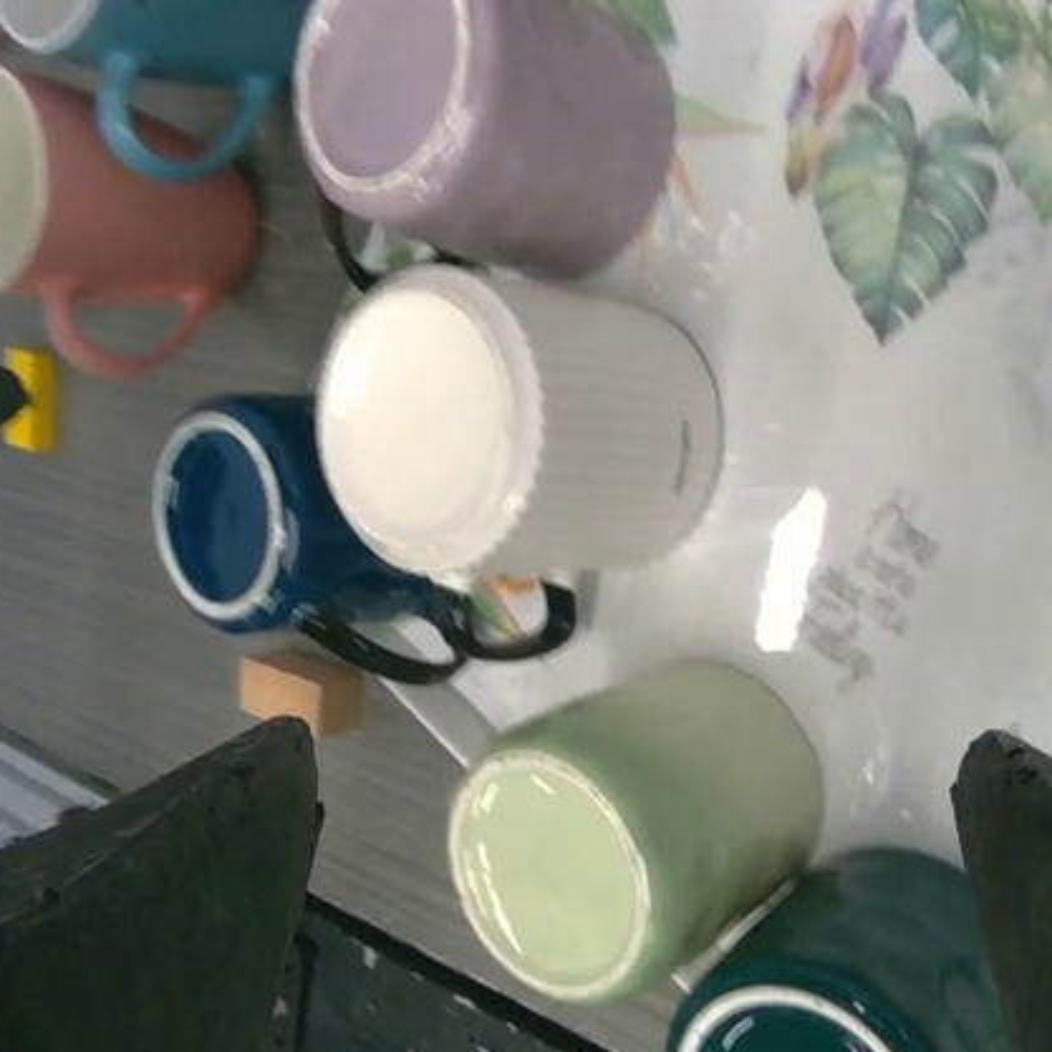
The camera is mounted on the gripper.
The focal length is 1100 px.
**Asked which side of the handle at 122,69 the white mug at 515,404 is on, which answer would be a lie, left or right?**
Left

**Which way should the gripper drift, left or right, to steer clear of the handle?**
Right

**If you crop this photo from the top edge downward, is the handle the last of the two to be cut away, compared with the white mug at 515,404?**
No

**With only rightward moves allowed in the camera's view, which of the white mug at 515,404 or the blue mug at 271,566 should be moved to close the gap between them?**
The blue mug

